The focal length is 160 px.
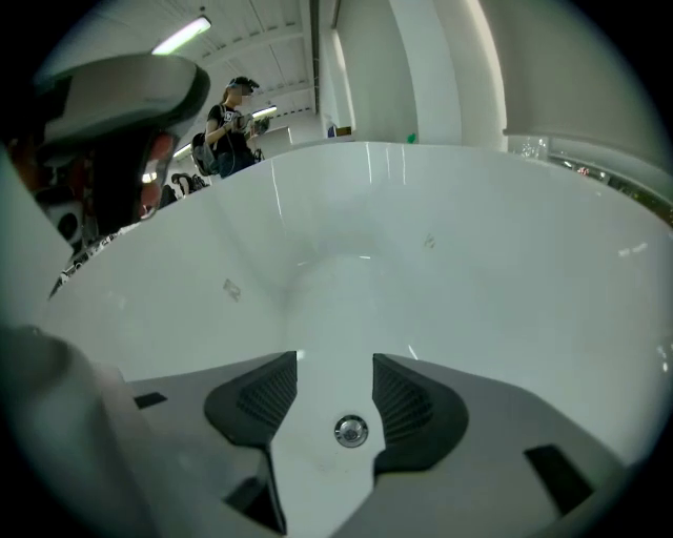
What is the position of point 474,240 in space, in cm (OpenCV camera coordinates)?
(22.0, -5.5, 20.5)

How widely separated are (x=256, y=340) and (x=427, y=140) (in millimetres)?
743

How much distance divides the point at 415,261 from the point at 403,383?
1.342 ft

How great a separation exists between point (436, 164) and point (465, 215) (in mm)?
159

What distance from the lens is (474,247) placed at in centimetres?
20.7

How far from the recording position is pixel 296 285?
0.62 m

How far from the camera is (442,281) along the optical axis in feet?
0.97

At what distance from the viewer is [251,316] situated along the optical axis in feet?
1.33

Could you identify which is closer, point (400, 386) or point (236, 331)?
point (400, 386)

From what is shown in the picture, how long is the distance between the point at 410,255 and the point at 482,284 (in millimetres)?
264

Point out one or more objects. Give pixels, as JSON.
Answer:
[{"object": "drain stopper", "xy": [350, 429]}, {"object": "person", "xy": [233, 126]}]

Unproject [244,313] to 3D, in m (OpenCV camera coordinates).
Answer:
(-0.248, 0.105, 0.384)

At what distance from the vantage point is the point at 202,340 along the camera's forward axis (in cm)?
24.3

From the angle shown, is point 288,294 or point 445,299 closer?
point 445,299

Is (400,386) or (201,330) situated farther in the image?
(201,330)

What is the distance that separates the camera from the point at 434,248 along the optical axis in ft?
1.06

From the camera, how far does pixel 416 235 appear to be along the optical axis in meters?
0.41

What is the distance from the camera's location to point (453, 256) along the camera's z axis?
0.856 feet
